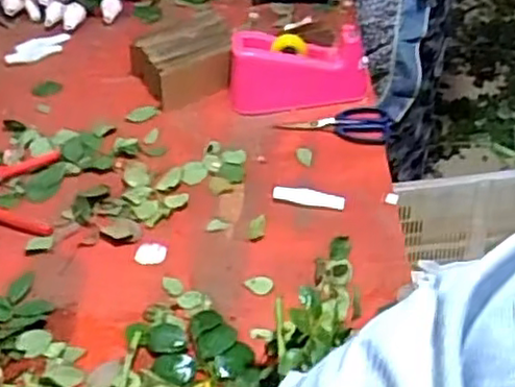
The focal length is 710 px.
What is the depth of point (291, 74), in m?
1.026
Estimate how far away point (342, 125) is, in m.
1.034
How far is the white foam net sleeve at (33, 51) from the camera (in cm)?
121.3
